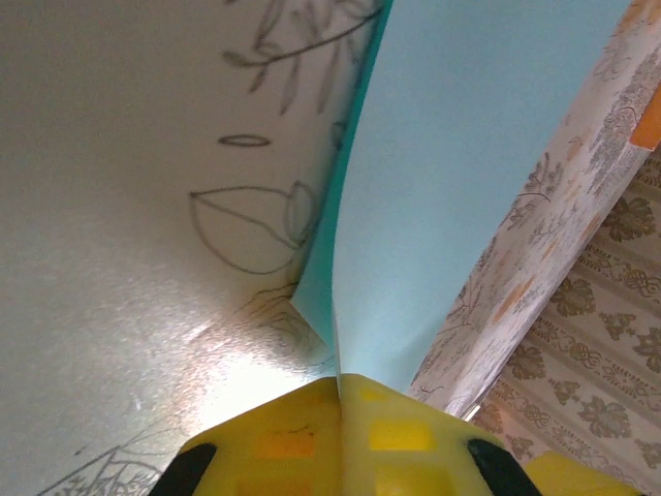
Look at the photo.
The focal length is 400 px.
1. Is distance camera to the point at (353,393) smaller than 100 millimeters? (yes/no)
yes
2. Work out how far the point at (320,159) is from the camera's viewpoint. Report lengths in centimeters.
I'd say 6 centimeters.
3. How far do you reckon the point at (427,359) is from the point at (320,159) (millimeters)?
About 161 millimeters, straight-line.
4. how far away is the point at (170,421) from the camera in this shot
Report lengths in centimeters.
The point at (170,421) sits about 7 centimeters away.
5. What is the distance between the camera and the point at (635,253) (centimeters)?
Looks like 58 centimeters.
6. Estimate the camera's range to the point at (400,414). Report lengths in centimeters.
Roughly 7 centimeters.
